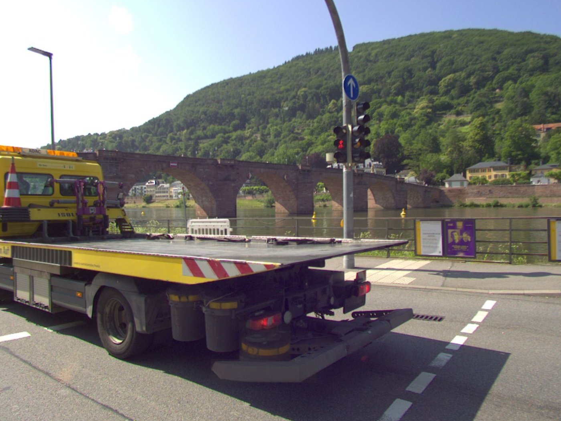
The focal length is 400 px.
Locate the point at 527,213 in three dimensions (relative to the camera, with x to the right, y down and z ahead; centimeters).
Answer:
(544, 6, 944)

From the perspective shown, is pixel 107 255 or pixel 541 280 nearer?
pixel 107 255

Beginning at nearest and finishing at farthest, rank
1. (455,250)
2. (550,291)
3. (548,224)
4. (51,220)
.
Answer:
(51,220) < (550,291) < (548,224) < (455,250)

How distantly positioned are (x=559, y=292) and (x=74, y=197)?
27.3 feet

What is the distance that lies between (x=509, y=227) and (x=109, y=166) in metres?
8.85

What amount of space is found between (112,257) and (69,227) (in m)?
1.08

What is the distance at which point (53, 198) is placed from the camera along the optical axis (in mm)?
6709

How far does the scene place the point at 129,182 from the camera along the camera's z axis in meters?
7.55

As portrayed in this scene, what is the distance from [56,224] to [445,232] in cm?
879

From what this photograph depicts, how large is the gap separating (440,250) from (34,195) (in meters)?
9.00

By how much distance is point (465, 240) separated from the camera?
32.8ft

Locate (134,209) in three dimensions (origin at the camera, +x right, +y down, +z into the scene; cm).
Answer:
(-288, -1, 765)

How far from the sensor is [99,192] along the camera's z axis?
24.5 feet

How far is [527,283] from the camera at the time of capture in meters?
7.36

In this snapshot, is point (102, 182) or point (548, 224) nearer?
point (102, 182)

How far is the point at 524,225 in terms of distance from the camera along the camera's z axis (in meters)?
9.51

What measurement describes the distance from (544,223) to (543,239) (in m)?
0.34

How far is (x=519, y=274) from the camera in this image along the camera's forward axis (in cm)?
810

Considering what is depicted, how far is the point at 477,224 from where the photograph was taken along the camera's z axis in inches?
385

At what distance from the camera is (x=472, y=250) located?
391 inches

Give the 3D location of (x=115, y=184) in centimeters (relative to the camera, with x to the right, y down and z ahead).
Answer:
(-309, -46, 723)

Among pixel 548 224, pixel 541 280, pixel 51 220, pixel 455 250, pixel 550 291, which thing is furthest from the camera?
pixel 455 250

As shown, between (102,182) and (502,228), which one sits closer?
(102,182)
